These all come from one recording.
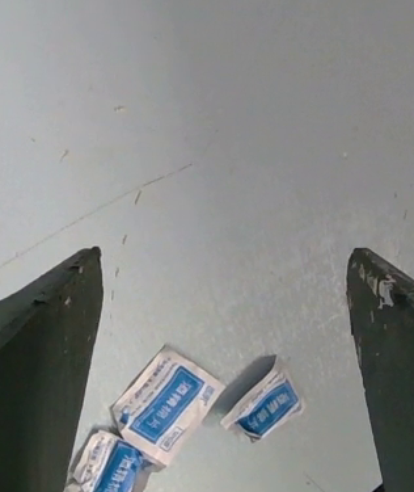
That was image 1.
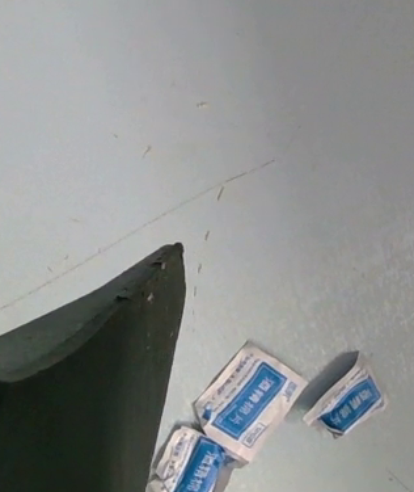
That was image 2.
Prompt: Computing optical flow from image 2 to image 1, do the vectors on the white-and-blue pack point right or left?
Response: left

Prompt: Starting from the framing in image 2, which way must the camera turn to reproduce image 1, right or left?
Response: right

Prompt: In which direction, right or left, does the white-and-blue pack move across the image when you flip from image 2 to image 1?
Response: left

